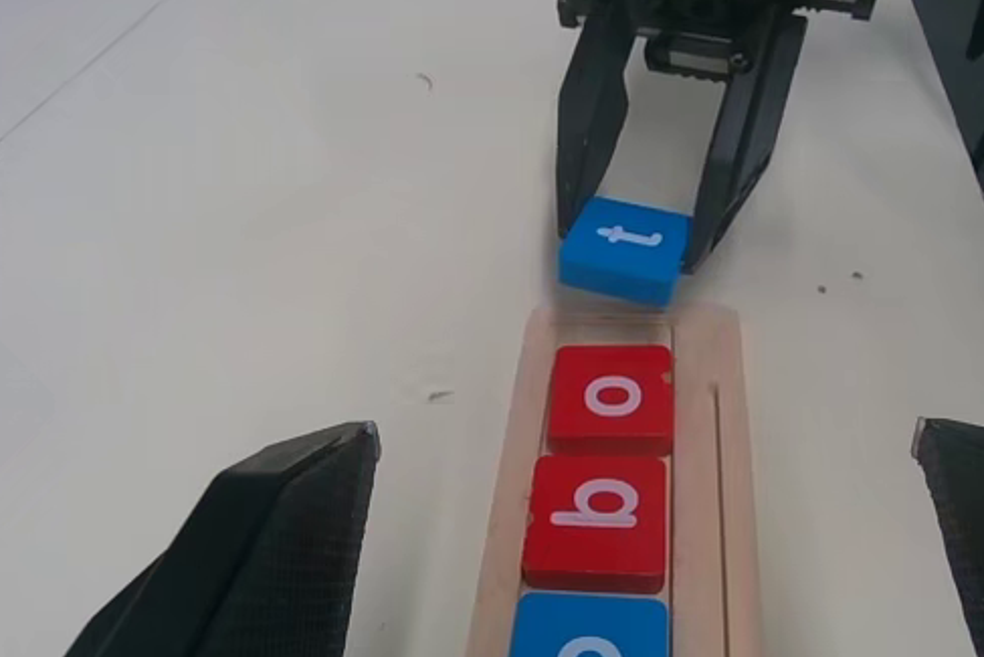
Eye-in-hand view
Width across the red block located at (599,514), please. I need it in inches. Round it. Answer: 1
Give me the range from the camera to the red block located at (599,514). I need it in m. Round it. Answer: 0.17
